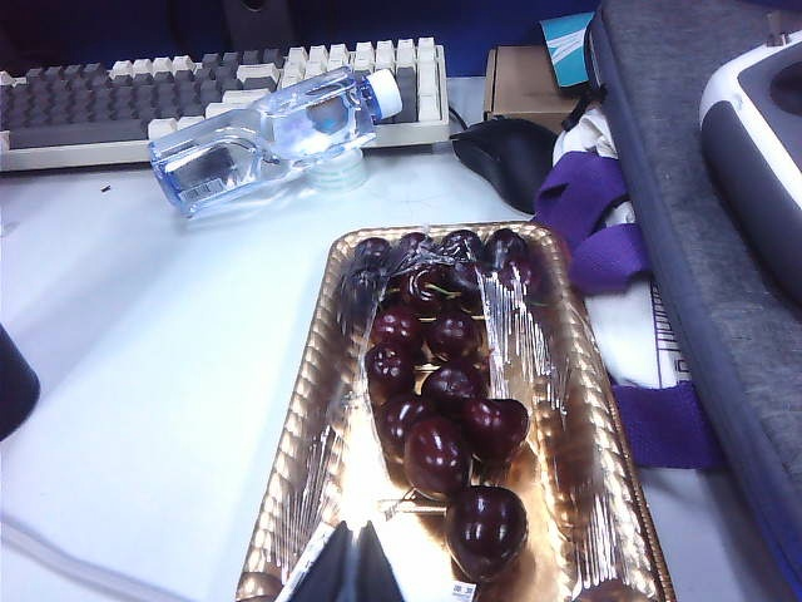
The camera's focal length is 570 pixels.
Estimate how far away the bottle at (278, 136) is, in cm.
40.7
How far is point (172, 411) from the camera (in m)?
0.279
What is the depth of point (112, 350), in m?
0.315
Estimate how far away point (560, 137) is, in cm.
37.3
